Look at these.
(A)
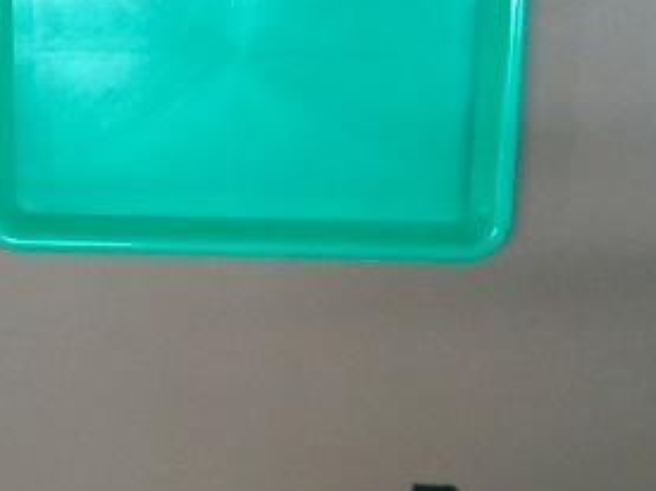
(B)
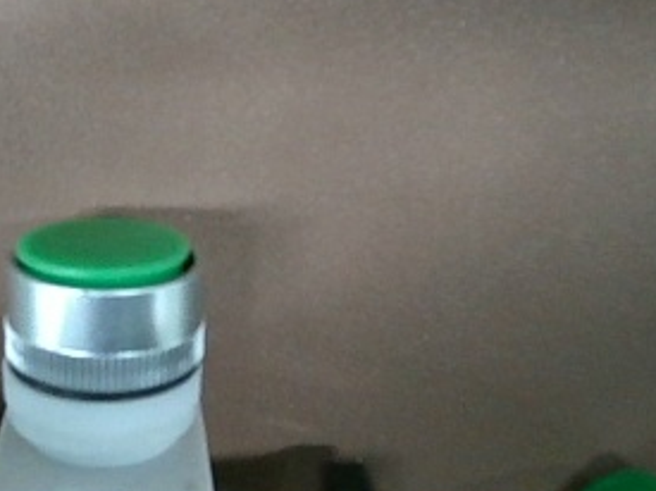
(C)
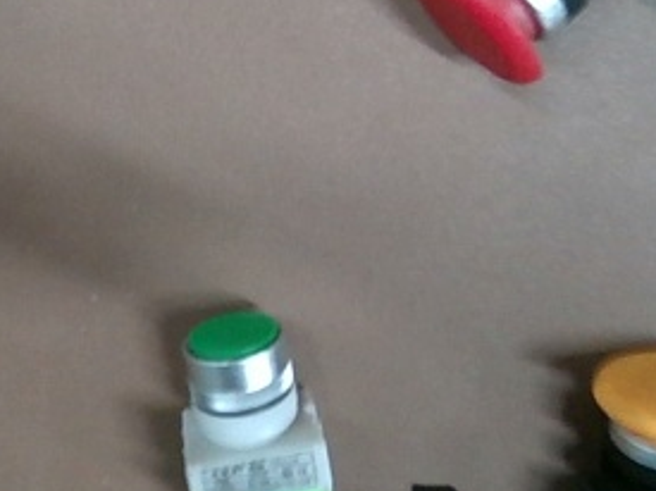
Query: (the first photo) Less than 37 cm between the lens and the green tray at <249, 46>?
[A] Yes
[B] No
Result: B
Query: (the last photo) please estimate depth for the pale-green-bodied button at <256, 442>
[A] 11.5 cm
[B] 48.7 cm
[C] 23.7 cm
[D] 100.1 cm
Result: C
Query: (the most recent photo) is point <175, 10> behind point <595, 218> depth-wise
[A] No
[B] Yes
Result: A
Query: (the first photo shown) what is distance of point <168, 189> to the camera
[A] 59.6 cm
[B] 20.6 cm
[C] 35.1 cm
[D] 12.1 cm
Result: A
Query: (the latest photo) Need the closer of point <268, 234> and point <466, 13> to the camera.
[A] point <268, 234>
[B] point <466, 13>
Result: B
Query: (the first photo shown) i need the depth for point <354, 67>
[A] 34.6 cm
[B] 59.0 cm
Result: B
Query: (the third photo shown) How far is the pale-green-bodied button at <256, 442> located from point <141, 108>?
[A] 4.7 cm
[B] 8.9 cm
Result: B
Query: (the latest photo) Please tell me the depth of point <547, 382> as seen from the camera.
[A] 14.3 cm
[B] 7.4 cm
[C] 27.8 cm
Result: C
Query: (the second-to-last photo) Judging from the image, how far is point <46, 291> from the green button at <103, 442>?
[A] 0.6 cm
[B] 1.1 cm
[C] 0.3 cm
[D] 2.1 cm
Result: D
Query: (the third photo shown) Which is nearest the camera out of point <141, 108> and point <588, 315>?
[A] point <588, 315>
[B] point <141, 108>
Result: B
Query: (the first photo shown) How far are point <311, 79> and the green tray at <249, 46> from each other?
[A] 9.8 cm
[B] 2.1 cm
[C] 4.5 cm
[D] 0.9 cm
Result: C
